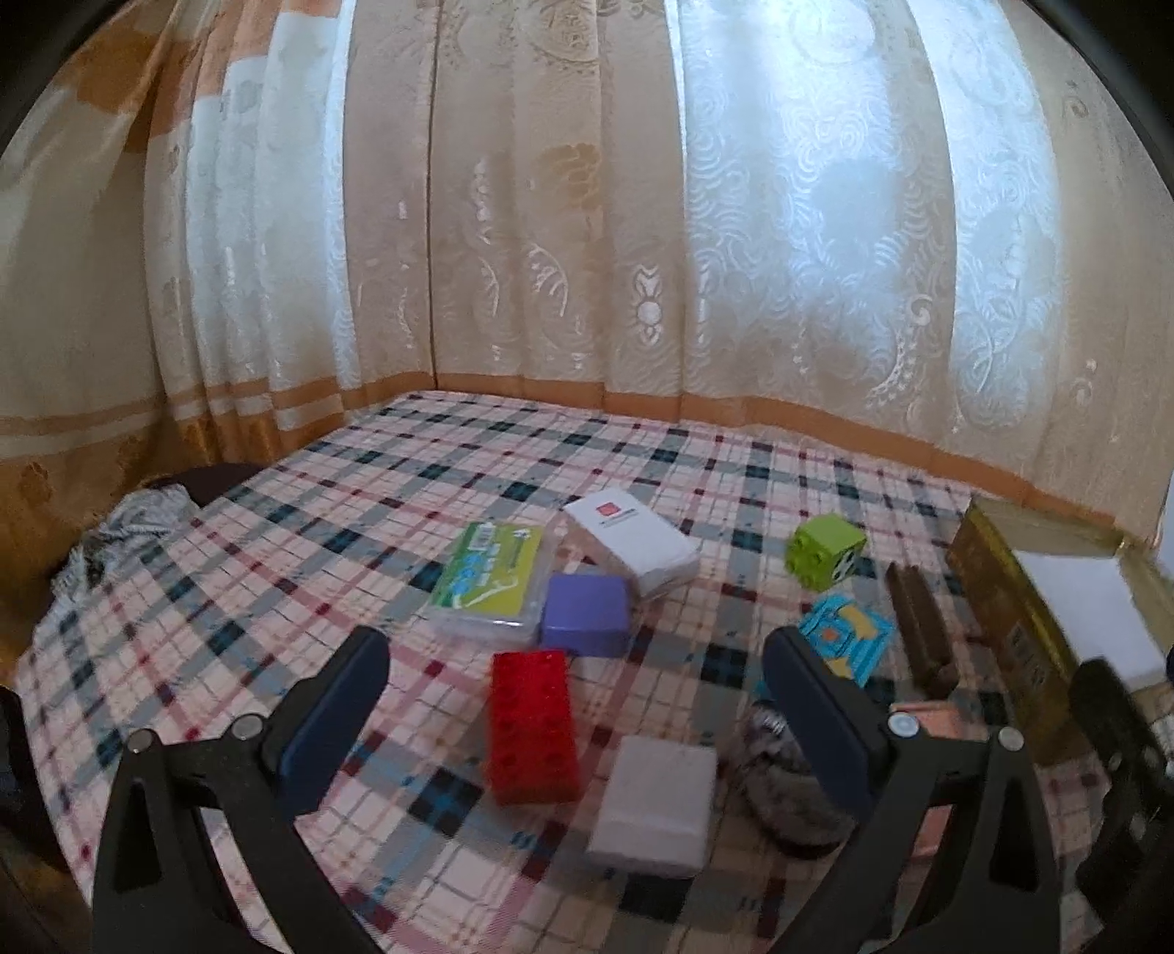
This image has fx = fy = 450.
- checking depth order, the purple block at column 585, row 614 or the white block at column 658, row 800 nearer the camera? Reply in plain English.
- I'd say the white block.
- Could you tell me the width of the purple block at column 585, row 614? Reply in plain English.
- Something like 3.9 centimeters.
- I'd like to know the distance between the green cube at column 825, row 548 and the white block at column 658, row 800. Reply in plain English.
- They're about 16.8 centimeters apart.
